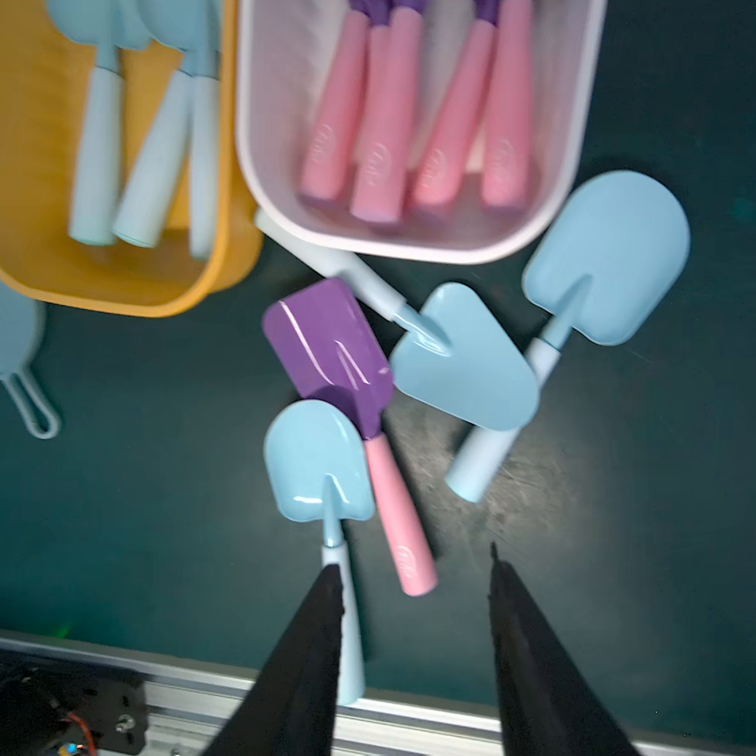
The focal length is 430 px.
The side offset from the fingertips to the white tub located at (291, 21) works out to 6.4 centimeters left.
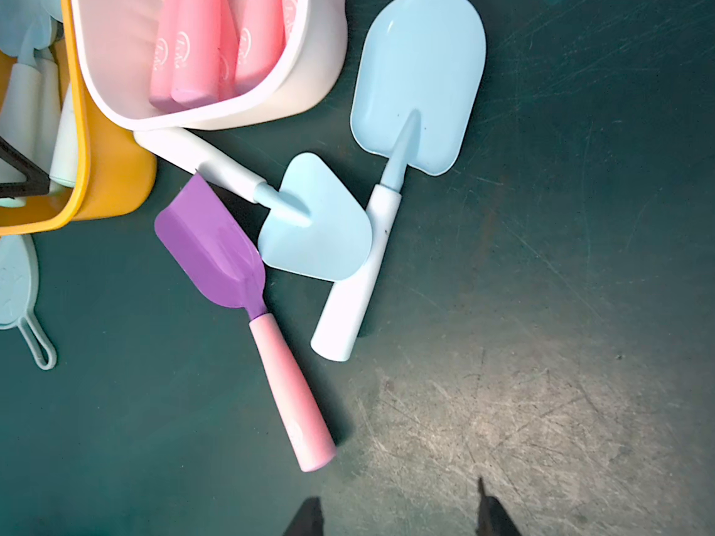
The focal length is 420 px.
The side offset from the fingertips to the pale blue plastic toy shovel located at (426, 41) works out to 1.8 centimeters right.
